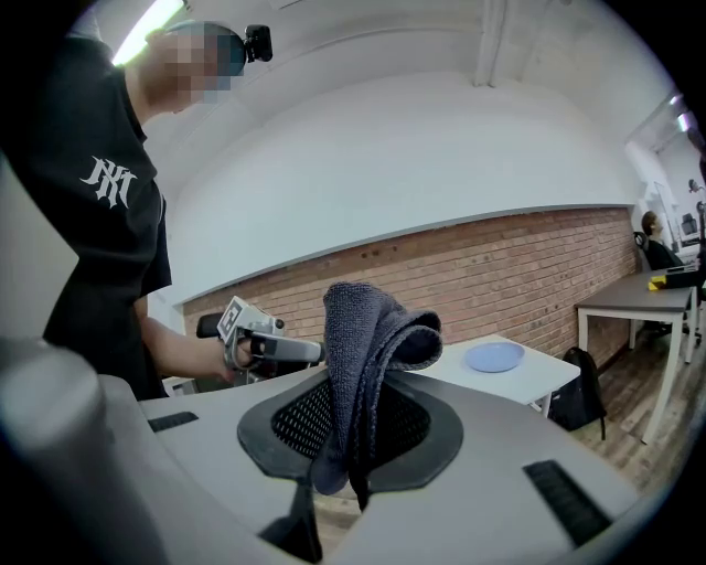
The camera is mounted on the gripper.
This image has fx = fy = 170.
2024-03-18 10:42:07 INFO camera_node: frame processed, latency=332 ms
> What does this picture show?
A fisheye view of a room with a brick and white wall, where a person in a black T-shirt holds a gripper device near a dark cloth draped over a chair back.
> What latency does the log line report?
332 ms
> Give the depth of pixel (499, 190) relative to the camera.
Around 71.2 cm.
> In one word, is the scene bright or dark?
Bright
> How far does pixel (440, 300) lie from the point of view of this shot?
Around 88.0 cm.
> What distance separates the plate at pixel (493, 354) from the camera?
Around 53.9 cm.
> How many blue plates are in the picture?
Just one
